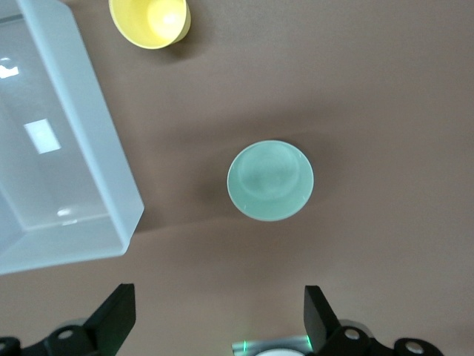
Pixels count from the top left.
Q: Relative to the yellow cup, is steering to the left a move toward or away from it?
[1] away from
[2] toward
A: [2] toward
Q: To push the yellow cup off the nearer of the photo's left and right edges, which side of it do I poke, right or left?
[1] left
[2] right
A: [2] right
